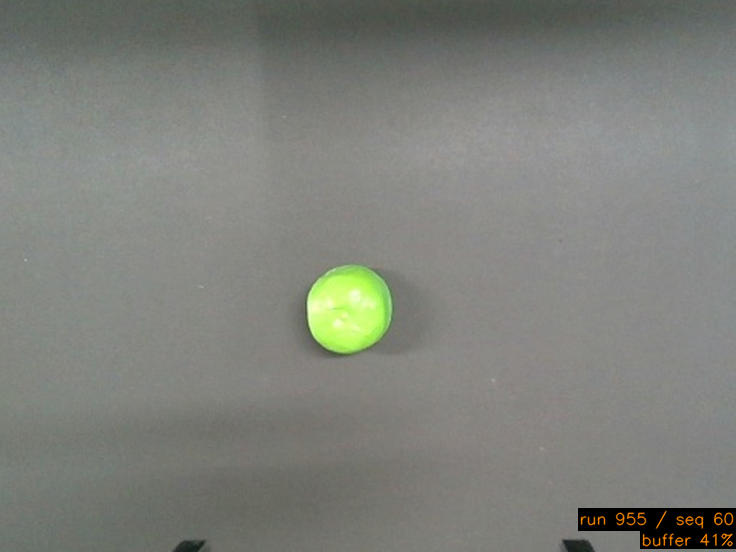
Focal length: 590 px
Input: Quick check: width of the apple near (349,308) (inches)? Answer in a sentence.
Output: The real-world width of the apple near (349,308) is close to 2.9in.
